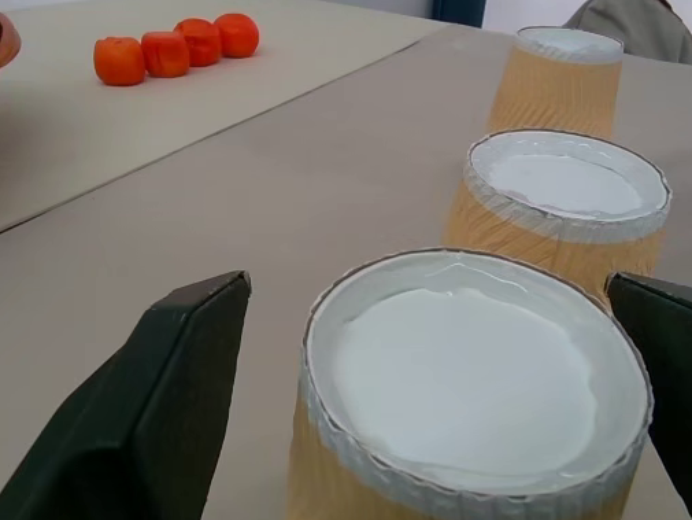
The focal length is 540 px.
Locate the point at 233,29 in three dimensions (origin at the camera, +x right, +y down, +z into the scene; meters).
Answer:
(-0.099, -0.204, 0.483)

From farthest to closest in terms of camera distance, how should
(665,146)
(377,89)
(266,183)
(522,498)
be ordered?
(377,89) > (665,146) > (266,183) > (522,498)

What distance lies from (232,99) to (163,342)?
36.8 centimetres

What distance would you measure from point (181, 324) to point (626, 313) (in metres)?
0.074

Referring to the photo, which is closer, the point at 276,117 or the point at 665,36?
the point at 276,117

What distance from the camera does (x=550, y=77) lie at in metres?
0.237

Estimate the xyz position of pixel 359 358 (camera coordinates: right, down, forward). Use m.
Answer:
(0.002, 0.016, 0.088)

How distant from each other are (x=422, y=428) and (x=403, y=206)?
0.217 metres

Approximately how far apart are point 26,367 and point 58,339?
0.014 m

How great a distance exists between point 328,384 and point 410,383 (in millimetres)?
13

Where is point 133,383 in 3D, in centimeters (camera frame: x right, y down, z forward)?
(-2.5, 1.4, 6.5)

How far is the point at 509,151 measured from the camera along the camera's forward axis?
5.95 inches

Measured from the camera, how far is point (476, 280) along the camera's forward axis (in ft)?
0.334

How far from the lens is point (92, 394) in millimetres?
65

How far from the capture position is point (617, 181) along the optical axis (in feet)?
0.451

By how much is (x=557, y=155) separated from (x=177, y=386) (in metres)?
0.124

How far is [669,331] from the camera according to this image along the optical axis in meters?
0.079

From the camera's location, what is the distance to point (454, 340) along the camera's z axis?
92 millimetres

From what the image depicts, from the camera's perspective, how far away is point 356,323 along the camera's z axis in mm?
95

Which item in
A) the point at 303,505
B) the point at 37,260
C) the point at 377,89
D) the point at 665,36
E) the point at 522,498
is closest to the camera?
the point at 522,498

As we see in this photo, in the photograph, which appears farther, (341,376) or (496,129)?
(496,129)

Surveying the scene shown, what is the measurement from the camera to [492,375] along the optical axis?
3.35 inches

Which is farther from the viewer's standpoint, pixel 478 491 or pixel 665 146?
pixel 665 146
